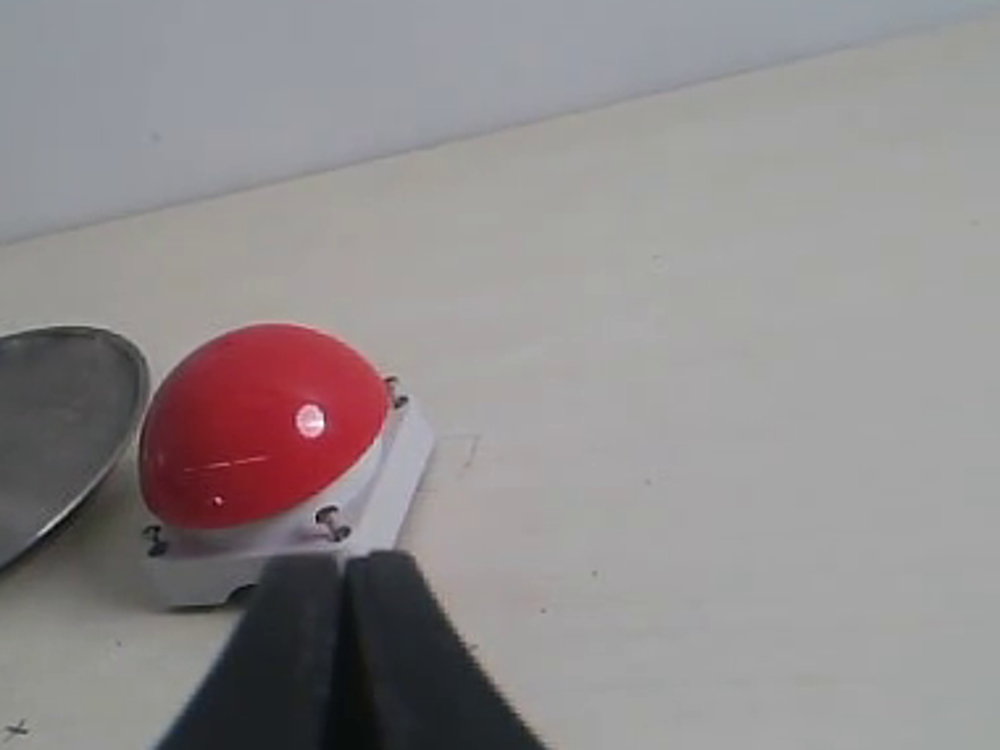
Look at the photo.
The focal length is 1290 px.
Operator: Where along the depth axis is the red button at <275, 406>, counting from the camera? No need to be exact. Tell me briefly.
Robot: The camera is 427 mm from the red button at <275, 406>.
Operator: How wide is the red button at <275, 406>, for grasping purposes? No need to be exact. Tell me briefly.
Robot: About 88 mm across.
